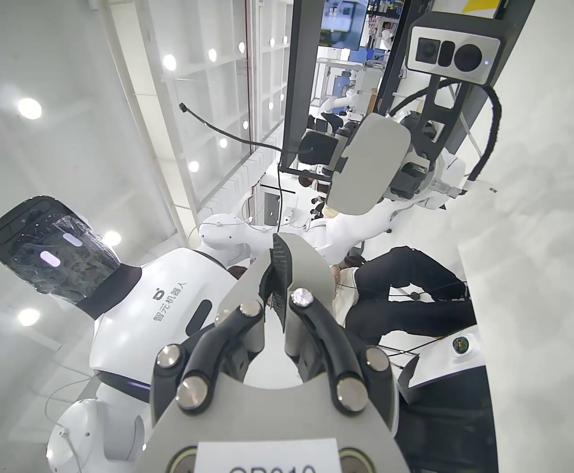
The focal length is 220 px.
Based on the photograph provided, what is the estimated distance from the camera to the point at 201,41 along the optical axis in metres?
2.709

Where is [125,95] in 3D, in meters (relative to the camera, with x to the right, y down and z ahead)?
(-1.738, -1.564, 2.276)

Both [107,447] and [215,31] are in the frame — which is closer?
[107,447]

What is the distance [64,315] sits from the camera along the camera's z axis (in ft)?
7.463

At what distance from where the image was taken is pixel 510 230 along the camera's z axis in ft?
0.788

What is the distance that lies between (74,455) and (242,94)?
443.0cm

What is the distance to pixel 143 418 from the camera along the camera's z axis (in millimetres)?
365

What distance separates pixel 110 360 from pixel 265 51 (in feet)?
15.397

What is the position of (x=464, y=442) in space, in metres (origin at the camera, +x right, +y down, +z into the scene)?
(0.444, 0.497, 0.456)

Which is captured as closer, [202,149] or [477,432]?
[477,432]

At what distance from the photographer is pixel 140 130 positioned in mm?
2447

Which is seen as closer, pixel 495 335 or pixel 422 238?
pixel 495 335

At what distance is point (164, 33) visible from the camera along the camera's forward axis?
2239 mm

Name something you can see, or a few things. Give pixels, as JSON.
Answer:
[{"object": "zip tie", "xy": [216, 128]}]

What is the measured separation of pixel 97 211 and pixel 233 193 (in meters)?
1.985

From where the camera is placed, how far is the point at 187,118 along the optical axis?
9.529 ft

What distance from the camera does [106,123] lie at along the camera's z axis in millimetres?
2222

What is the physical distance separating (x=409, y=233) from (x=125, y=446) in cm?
193.2
